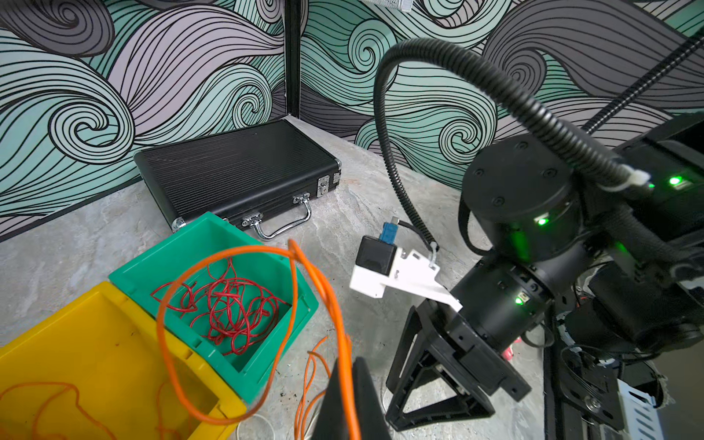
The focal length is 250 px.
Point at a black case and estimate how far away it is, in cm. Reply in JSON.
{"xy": [238, 173], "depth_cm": 41.2}
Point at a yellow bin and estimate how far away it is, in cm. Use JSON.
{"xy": [91, 347], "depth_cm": 25.0}
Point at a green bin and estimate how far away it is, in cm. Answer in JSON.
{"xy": [209, 235], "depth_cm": 33.0}
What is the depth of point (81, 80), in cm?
38.2
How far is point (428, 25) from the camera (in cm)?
51.8
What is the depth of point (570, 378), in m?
0.315
